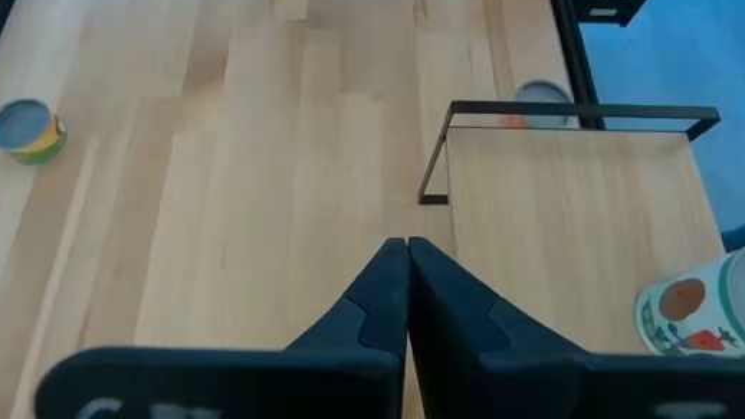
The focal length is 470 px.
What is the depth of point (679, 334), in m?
0.27
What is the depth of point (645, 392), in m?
0.04
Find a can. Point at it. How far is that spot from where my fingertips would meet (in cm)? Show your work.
Where the fingertips would meet: pixel (402, 257), depth ≈ 11.0 cm
Can: pixel (28, 134), depth ≈ 49.0 cm
Forward = object depth - fingertip depth = 49.0 - 11.0 = 38.0 cm
Right of the fingertips ≈ -36.2 cm
Down from the fingertips ≈ -6.3 cm
Straight-line distance = sqrt(forward^2 + right^2 + down^2) = sqrt(38.0^2 + (-36.2)^2 + (-6.3)^2) = 52.9 cm
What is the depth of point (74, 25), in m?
0.59
